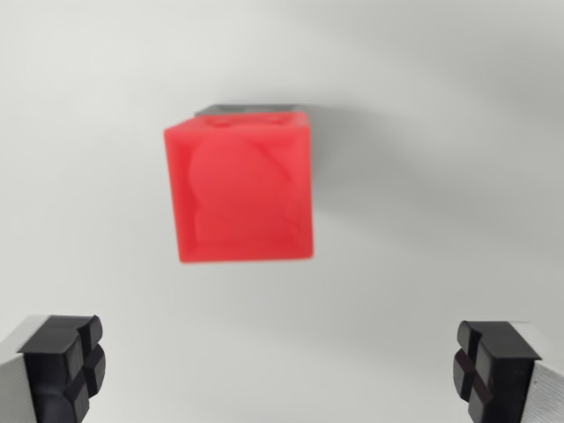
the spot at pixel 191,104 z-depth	27 cm
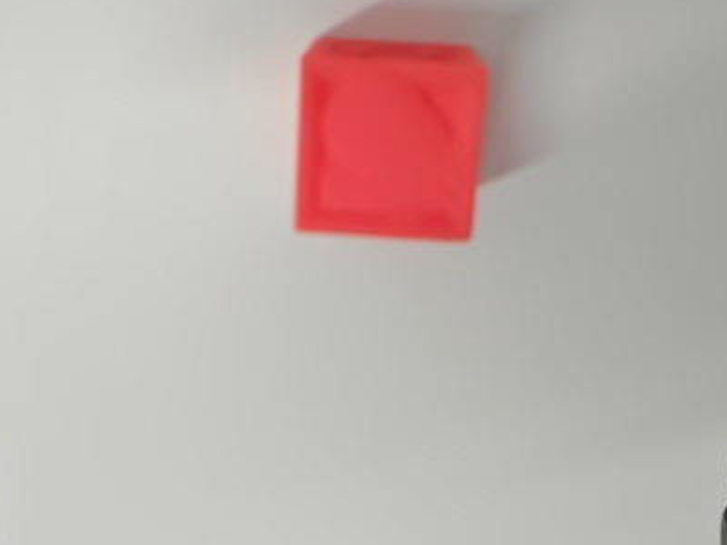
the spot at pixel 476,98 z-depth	27 cm
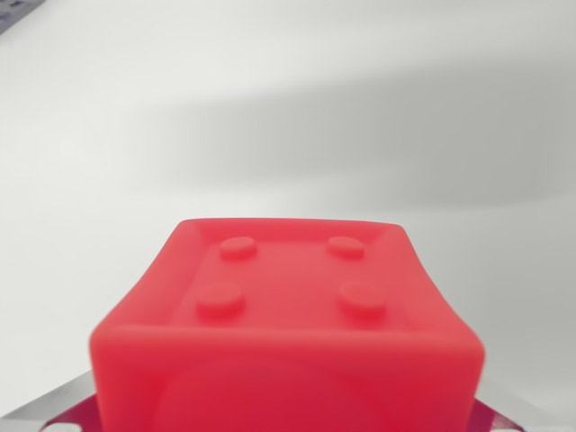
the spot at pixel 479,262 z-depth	25 cm
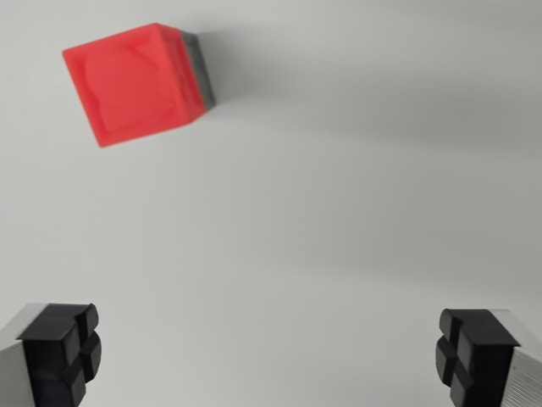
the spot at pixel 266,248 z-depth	38 cm
